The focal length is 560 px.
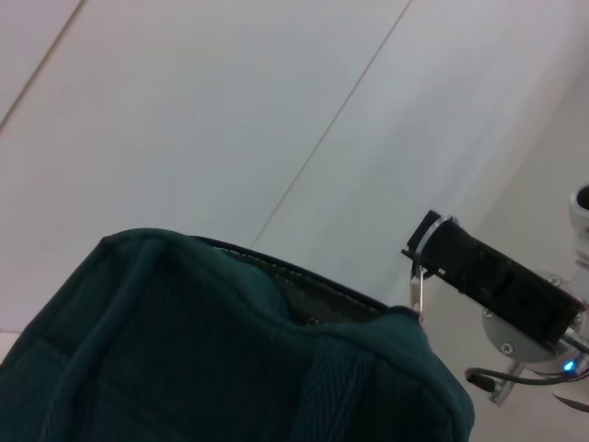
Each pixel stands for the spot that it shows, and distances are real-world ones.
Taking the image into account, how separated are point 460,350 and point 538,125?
711 mm

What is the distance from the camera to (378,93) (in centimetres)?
77.9

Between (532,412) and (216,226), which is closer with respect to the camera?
(216,226)

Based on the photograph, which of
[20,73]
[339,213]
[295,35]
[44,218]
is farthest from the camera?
[339,213]

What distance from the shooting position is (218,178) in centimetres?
59.0

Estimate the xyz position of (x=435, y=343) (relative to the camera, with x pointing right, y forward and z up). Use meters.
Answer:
(0.455, 1.749, -0.370)

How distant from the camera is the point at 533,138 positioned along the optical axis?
1.705 metres

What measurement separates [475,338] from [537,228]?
1.288ft

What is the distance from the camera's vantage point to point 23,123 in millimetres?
392

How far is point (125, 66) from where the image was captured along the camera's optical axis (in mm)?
433

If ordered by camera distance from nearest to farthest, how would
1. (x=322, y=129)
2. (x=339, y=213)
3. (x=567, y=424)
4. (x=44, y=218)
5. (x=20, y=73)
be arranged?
(x=20, y=73) → (x=44, y=218) → (x=322, y=129) → (x=339, y=213) → (x=567, y=424)

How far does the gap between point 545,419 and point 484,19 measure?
1205 mm

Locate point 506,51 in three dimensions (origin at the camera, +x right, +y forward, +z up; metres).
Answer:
(0.424, 1.105, 0.337)

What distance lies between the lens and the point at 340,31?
0.633m

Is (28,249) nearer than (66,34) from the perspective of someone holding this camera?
No

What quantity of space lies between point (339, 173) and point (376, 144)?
0.092 meters

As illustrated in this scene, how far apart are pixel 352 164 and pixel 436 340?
1.091 metres

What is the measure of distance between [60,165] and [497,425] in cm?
158.2

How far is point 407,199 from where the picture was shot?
43.07 inches

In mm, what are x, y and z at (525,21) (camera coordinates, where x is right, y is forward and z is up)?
(461, 1107, 396)

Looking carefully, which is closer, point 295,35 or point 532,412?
point 295,35

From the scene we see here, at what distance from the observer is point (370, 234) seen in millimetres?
1029

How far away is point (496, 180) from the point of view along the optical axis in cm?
160.6
